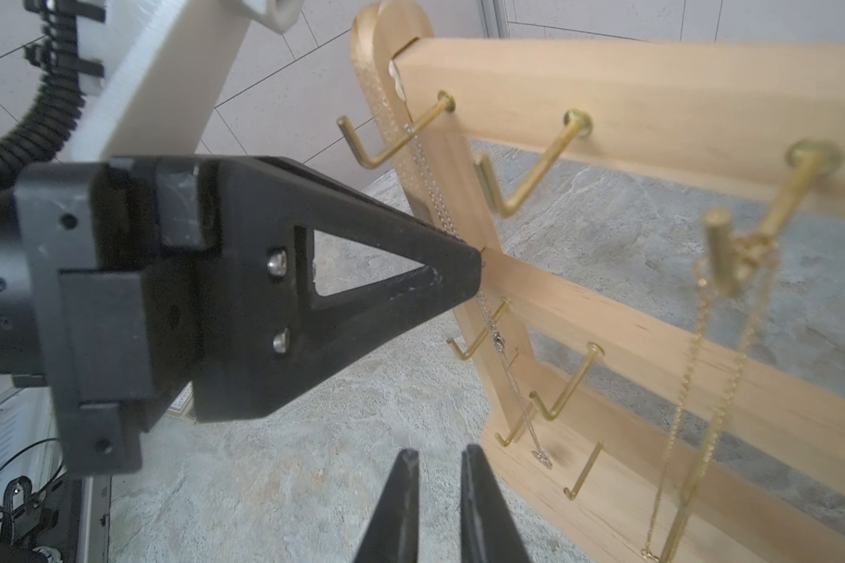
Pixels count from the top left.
### Find the gripper-frame vertical offset from the pointing axis to the gold hook at (x=576, y=119).
In the end effector frame, the vertical misalignment between the approach axis and the gold hook at (x=576, y=119) is 0.070 m up.

### What lateral offset separates the gold hook at (x=576, y=119) from the gripper's fingertips?
In the left-right direction, the gold hook at (x=576, y=119) is displaced from the claw by 0.030 m right.

### How far does the hand have to reach forward to get level with the gold hook at (x=576, y=119)?
The axial distance from the jaws to the gold hook at (x=576, y=119) is 0.028 m.

